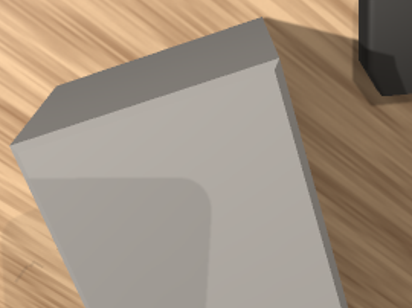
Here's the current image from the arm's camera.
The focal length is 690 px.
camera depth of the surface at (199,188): 11.2 centimetres
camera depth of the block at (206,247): 11.6 centimetres
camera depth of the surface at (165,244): 11.6 centimetres
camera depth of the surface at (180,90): 10.8 centimetres
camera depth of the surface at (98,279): 11.8 centimetres
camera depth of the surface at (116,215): 11.4 centimetres
